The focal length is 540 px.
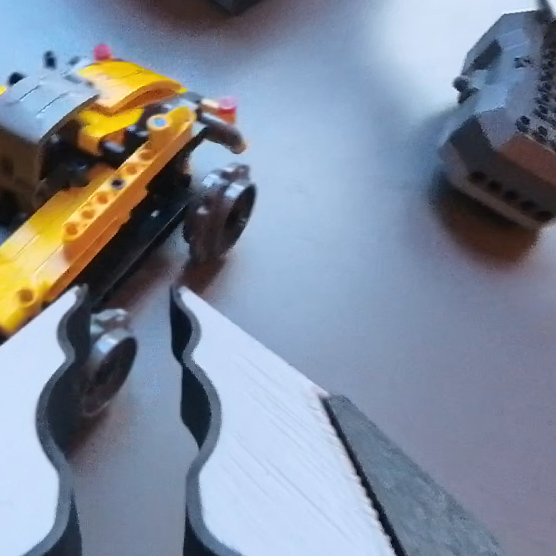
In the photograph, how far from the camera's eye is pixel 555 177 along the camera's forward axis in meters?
0.254

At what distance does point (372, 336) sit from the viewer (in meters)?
0.226

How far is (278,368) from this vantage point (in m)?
0.106

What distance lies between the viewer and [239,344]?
0.369ft

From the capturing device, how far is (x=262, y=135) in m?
0.275
